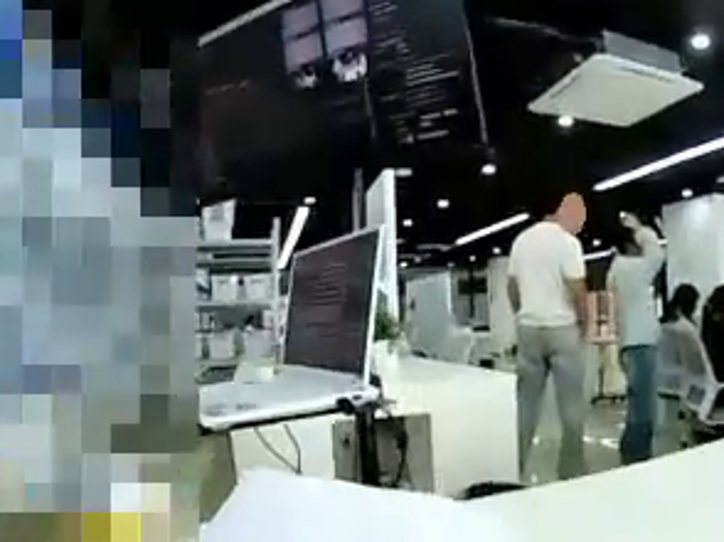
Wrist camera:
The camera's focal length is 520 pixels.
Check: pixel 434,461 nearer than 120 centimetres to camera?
No.

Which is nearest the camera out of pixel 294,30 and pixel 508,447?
Pixel 294,30.

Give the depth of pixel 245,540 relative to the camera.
~31.6 centimetres.

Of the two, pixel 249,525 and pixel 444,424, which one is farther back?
Pixel 444,424.

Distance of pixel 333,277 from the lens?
~86.4 centimetres.

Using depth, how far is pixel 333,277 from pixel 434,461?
~133.1 centimetres.

